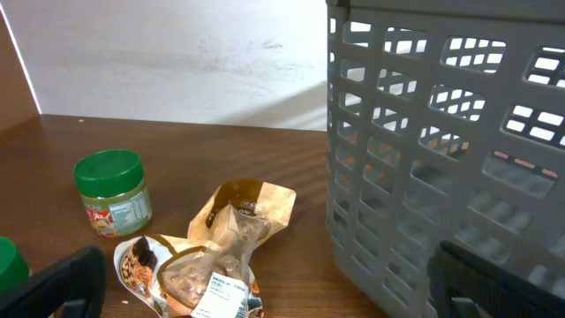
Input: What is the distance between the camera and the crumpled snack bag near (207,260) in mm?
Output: 244 millimetres
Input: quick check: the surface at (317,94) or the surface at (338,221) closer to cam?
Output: the surface at (338,221)
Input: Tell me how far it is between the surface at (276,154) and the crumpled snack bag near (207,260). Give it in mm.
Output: 302 millimetres
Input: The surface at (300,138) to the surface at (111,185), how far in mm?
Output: 371 millimetres
